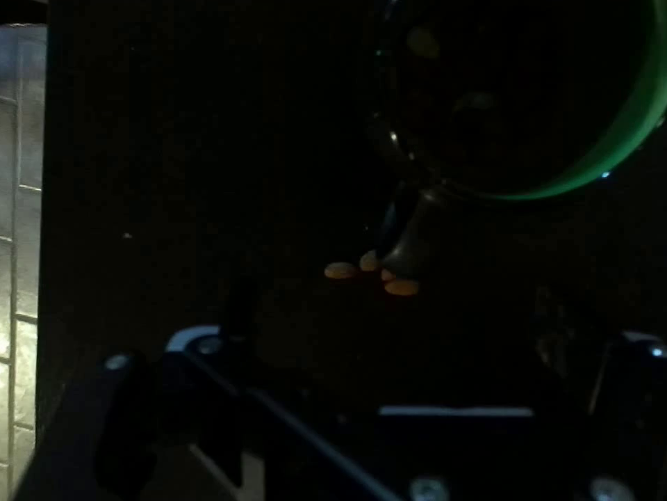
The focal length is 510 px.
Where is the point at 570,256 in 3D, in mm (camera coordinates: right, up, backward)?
(125, -3, -279)

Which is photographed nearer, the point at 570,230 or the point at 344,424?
the point at 344,424

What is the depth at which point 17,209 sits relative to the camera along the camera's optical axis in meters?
1.11

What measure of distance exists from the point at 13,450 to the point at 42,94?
3.106 ft

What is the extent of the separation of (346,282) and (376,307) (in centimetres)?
2.3

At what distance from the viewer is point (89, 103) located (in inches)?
10.62

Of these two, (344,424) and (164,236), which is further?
(164,236)

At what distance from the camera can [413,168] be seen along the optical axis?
0.532 ft

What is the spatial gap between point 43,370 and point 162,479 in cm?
10.8

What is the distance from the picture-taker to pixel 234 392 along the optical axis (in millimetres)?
98

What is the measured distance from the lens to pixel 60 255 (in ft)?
0.97

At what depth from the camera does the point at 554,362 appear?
0.15m

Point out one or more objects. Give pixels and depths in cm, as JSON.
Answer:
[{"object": "mug", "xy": [533, 97], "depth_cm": 24.6}]

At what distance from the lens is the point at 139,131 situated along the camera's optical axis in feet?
0.90

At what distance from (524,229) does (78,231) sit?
0.25m

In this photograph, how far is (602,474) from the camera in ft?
0.25

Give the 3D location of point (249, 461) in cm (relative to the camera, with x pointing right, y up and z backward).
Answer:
(-1.6, -4.1, -9.7)

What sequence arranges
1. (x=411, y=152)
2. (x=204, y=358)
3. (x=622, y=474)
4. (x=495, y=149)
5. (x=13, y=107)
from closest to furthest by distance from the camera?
(x=622, y=474) → (x=204, y=358) → (x=411, y=152) → (x=495, y=149) → (x=13, y=107)
